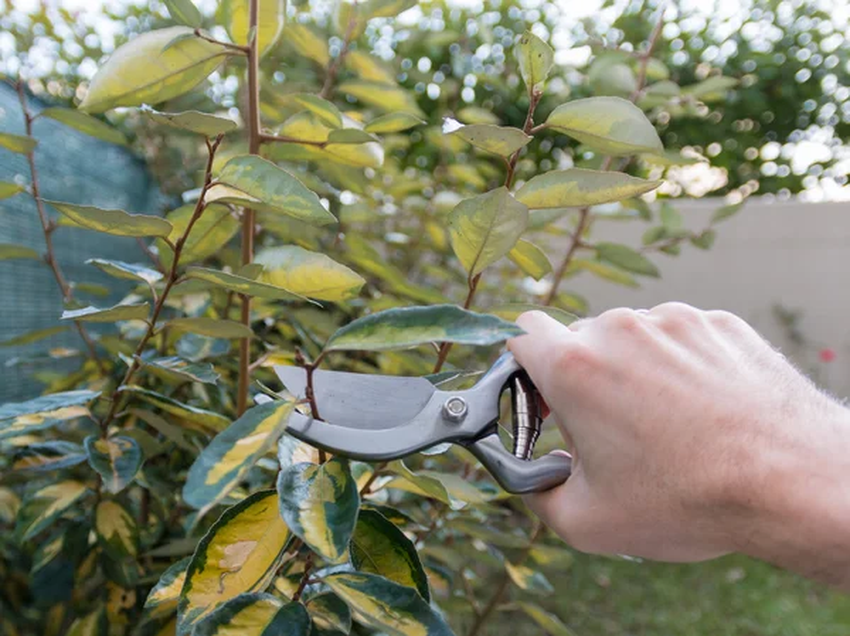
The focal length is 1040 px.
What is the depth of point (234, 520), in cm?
40.5
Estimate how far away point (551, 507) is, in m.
0.410
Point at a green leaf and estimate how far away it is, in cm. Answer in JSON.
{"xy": [421, 329], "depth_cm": 36.3}
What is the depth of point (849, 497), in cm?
37.5
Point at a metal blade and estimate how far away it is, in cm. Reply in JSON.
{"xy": [360, 397], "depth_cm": 41.2}
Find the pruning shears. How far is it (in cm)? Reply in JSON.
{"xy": [428, 421], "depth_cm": 40.5}
